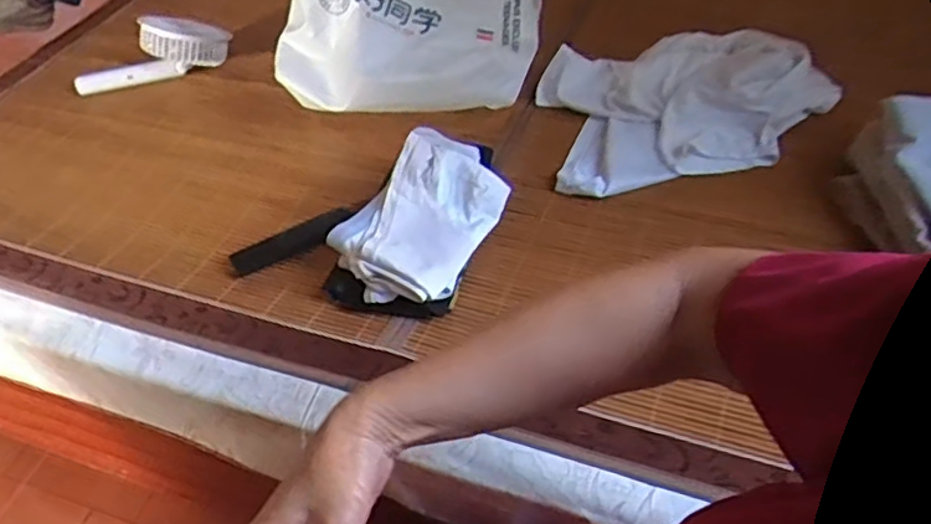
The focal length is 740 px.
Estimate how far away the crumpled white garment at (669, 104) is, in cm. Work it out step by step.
Opposite edges: (538, 106), (828, 76)
True span ≈ 37.9 cm
Apparent span = √((828 − 538)² + (106 − 76)²) = 292 px
Depth = focal length × true span / apparent span = 740 × 37.9 / 292 = 96.0 cm
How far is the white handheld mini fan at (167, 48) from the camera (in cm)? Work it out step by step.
Opposite edges: (74, 79), (229, 46)
True span ≈ 24.9 cm
Apparent span = √((229 − 74)² + (79 − 46)²) = 158 px
Depth = focal length × true span / apparent span = 740 × 24.9 / 158 = 116.6 cm
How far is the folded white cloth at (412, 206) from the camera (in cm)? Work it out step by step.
Opposite edges: (480, 154), (364, 300)
True span ≈ 20.6 cm
Apparent span = √((480 − 364)² + (300 − 154)²) = 186 px
Depth = focal length × true span / apparent span = 740 × 20.6 / 186 = 82.0 cm
